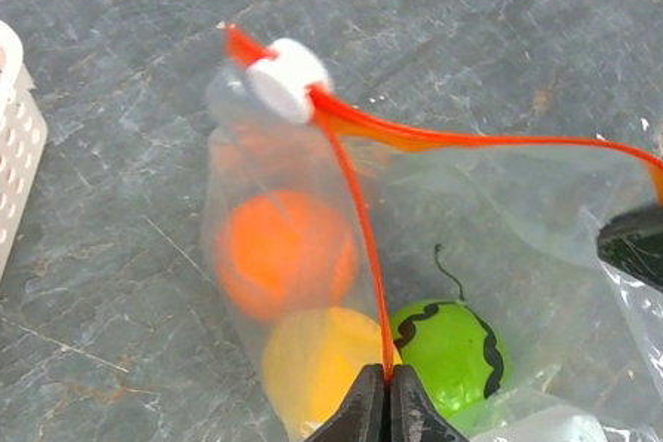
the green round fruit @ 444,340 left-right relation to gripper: right
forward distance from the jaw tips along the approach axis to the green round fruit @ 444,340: 4.6 in
